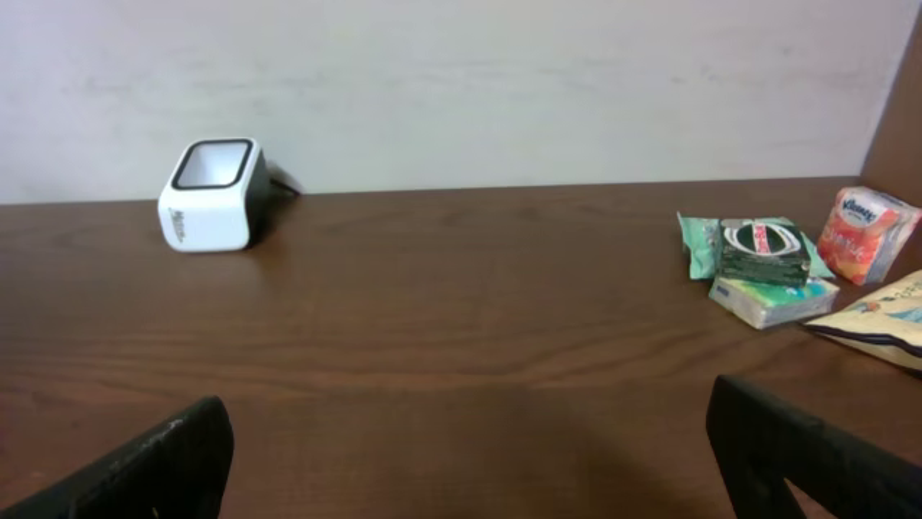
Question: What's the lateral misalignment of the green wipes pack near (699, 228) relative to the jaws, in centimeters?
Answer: 23 cm to the right.

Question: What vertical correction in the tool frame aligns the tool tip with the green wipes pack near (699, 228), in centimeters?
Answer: 9 cm down.

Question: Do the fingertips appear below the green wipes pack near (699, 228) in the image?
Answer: Yes.

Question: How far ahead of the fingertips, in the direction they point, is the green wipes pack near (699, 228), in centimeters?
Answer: Approx. 35 cm.

